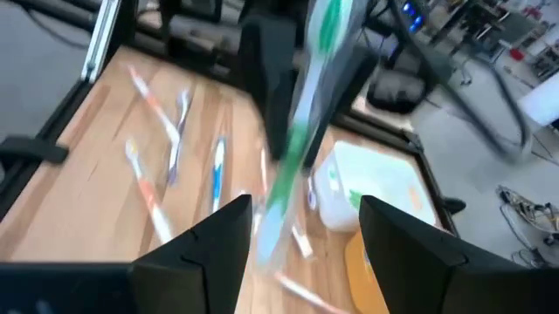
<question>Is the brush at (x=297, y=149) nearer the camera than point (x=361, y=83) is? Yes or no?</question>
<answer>yes</answer>
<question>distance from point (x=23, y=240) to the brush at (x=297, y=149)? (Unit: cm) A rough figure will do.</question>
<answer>Best guess: 31 cm.</answer>
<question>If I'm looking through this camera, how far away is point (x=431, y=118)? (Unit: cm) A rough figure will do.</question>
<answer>Approximately 333 cm.</answer>
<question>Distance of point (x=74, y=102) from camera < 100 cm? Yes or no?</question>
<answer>yes</answer>
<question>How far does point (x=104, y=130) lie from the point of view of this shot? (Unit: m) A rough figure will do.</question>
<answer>Roughly 0.39 m from the viewpoint.</answer>
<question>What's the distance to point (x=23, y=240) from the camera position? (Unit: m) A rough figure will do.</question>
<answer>Around 0.28 m.</answer>
